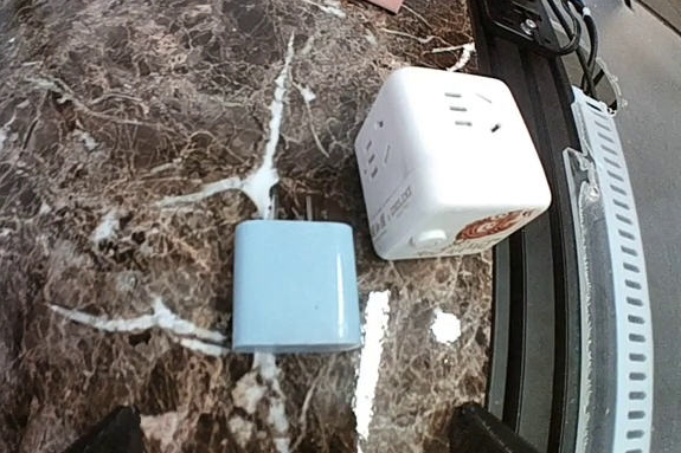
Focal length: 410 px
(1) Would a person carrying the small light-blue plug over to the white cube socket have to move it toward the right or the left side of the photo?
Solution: Right.
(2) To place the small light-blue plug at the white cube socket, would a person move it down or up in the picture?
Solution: Up.
